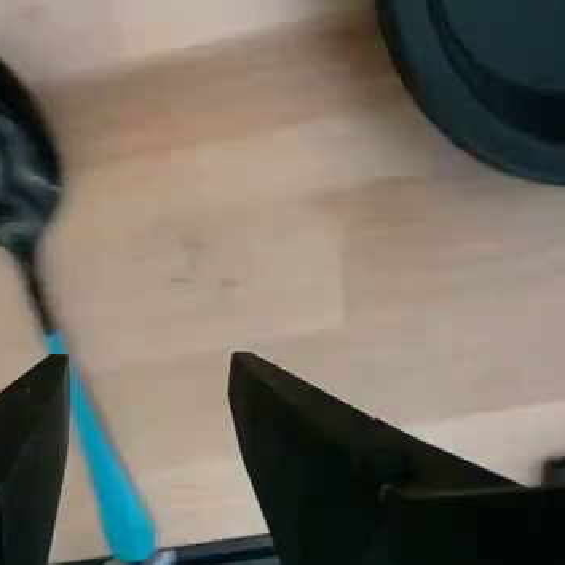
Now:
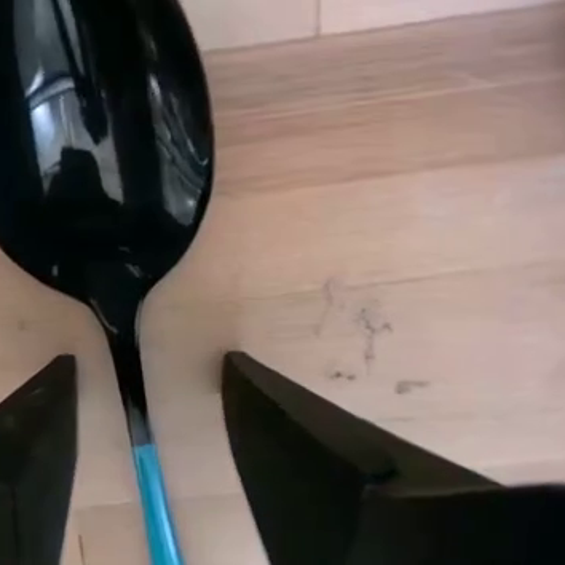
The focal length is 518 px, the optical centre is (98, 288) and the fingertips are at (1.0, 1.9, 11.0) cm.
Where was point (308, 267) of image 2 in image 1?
[146, 210]
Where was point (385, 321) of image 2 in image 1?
[202, 242]
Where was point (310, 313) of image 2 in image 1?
[152, 240]
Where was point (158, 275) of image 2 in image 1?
[43, 222]
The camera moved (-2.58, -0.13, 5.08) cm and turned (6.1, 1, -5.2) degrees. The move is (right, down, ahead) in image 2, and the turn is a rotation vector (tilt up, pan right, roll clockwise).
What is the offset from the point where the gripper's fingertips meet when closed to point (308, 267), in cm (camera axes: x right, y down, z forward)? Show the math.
In image 1: (146, 210)
Lens distortion: small
Without the rotation = (146, 210) rotated by (-6.1, -1, 5.2) degrees = (141, 270)
Shift in x = 141 - 308 = -167 px
Pixels from centre = 141 - 98 = 43 px
Depth = (focal length × move right - pixels from centre × move ahead) / shift = (518 × (-2.58) - 43 × 5.08) / (-167) = (-1336.44 - 218.44) / (-167) = -1554.88 / (-167) = 9.3 cm
Right of the camera = (x - centre x) × depth / focal length = (308 - 98) × 9.3 / 518 = 3.8 cm
Down from the camera = (y - centre y) × depth / focal length = (267 - 288) × 9.3 / 518 = -0.4 cm
Offset = (right, down, depth) - fingertips = (3.8, -0.4, 9.3) - (1.0, 1.9, 11.0) = (2.8, -2.3, -1.7) cm
Between the fingers? no
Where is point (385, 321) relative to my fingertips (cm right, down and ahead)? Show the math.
In image 1: (202, 242)
Lens distortion: small
Without the rotation = (202, 242) rotated by (-6.1, -1, 5.2) degrees = (194, 306)
Shift in x = 194 - 385 = -191 px
Pixels from centre = 194 - 98 = 96 px
Depth = (focal length × move right - pixels from centre × move ahead) / shift = (518 × (-2.58) - 96 × 5.08) / (-191) = (-1336.44 - 487.68) / (-191) = -1824.12 / (-191) = 9.6 cm
Right of the camera = (x - centre x) × depth / focal length = (385 - 98) × 9.6 / 518 = 5.3 cm
Down from the camera = (y - centre y) × depth / focal length = (321 - 288) × 9.6 / 518 = 0.6 cm
Offset = (right, down, depth) - fingertips = (5.3, 0.6, 9.6) - (1.0, 1.9, 11.0) = (4.3, -1.3, -1.4) cm
Between the fingers? maybe
